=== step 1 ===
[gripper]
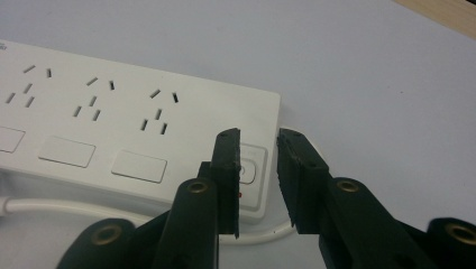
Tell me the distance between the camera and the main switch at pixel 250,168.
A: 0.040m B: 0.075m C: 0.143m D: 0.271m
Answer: C
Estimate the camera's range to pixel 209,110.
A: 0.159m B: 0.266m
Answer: A
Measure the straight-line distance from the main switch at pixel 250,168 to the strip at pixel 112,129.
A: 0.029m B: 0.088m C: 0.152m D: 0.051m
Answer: B
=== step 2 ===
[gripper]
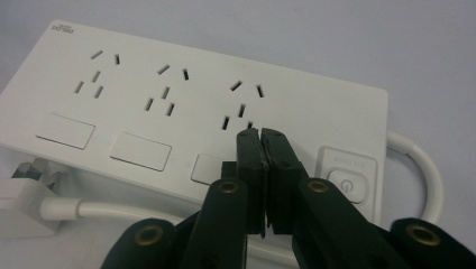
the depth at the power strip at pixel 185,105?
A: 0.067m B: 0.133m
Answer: B
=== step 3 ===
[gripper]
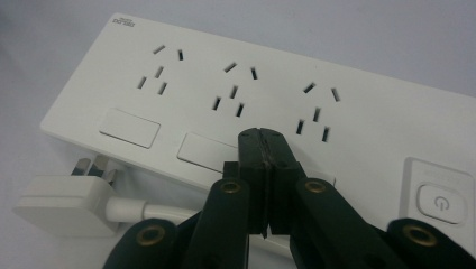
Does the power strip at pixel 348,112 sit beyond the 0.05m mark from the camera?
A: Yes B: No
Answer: A
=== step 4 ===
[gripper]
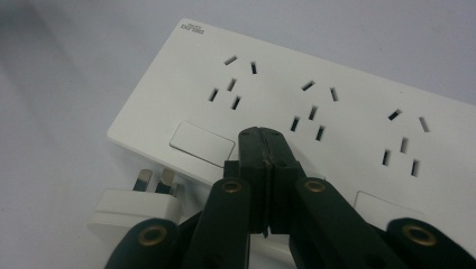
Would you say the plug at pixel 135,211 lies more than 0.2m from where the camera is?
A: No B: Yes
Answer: A
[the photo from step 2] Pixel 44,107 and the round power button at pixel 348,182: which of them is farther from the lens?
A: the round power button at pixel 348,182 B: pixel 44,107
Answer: B
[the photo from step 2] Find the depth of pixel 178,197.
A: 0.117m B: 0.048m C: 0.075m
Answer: A
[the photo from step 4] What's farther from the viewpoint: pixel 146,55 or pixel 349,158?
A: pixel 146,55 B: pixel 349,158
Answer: A
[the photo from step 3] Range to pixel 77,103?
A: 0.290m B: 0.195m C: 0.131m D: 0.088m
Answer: C
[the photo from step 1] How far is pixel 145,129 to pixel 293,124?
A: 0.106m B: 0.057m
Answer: A
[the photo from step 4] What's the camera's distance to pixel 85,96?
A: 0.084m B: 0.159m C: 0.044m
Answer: B
